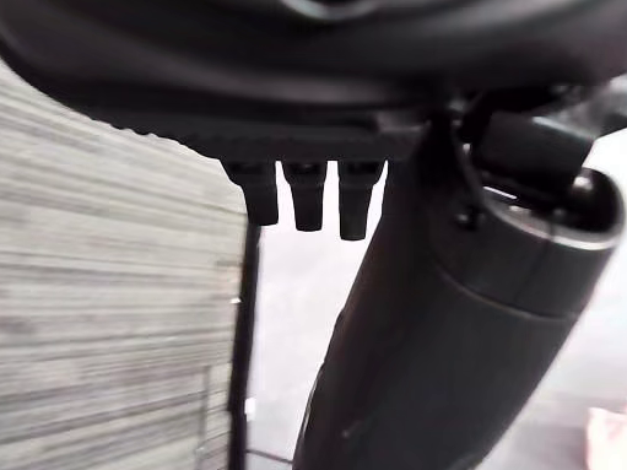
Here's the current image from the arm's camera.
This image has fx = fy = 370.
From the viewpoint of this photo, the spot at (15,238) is 0.640m away.
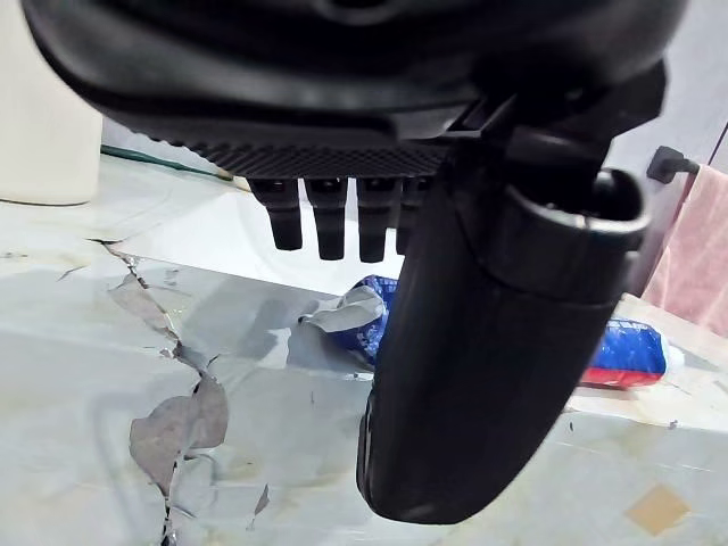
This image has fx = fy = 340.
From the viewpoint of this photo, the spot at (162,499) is 0.135m away.
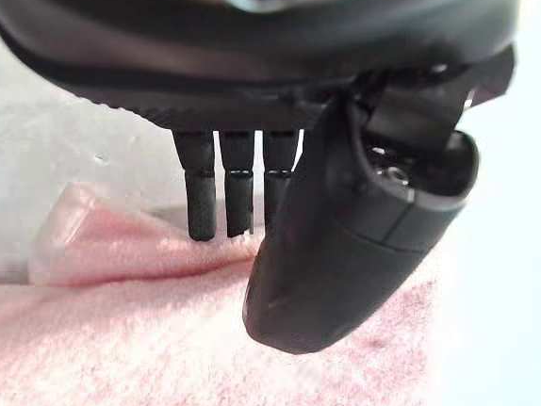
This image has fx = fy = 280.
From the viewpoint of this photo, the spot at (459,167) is 0.052m away.
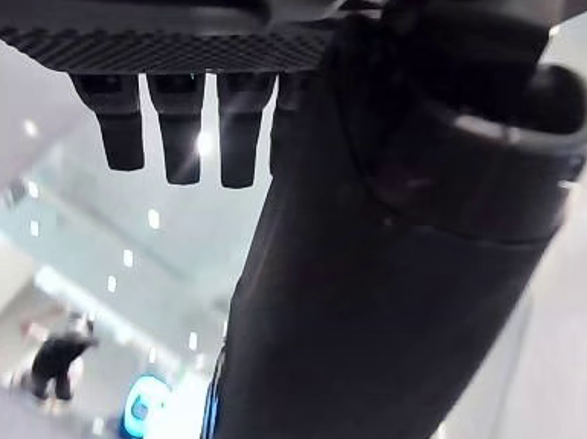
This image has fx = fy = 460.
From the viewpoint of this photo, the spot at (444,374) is 0.066m away.
